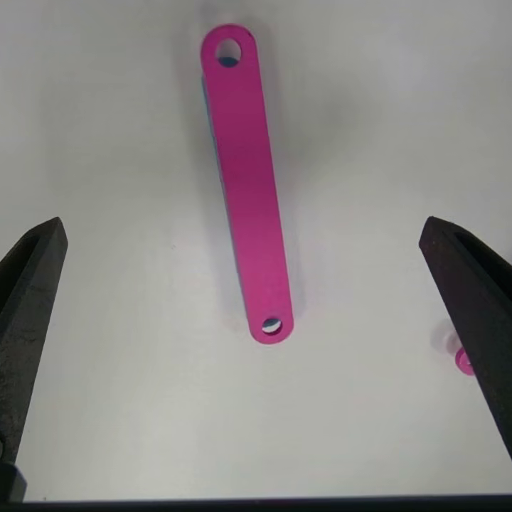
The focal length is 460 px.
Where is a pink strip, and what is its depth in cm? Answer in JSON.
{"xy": [234, 93], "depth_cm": 16.6}
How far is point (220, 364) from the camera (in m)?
0.221
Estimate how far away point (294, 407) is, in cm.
23.6
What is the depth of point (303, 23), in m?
0.171
